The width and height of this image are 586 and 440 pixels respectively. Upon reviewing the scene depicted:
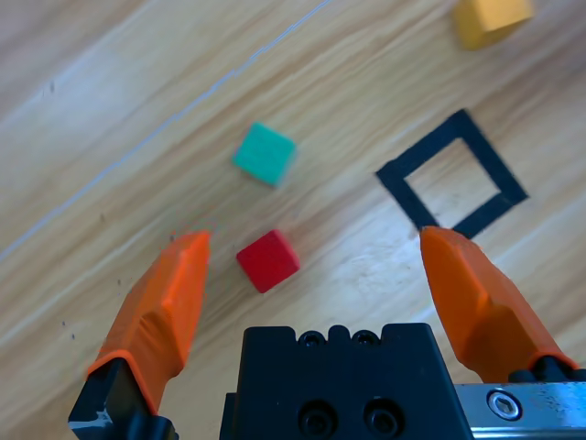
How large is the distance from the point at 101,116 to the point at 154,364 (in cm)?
32.1

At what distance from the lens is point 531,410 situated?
6.7cm

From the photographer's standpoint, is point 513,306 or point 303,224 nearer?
point 513,306

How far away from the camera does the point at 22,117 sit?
34.5 centimetres

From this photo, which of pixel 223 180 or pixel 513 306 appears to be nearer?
pixel 513 306

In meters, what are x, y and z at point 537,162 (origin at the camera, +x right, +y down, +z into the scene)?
(0.226, -0.055, 0.327)

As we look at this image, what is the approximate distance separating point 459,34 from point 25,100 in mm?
415

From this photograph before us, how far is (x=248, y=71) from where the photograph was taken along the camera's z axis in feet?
1.10

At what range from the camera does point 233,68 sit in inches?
13.21

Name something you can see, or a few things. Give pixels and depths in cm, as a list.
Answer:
- red cube (266,260): 29.9 cm

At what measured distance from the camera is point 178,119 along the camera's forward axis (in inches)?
13.35

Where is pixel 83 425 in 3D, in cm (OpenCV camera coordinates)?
(-4.0, 3.9, 6.9)

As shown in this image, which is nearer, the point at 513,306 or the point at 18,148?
the point at 513,306

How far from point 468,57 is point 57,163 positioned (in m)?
0.40

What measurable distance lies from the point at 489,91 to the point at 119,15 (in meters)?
0.35

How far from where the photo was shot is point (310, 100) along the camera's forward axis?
334 millimetres

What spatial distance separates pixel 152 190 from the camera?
0.34 m

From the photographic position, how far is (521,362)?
3.38 inches
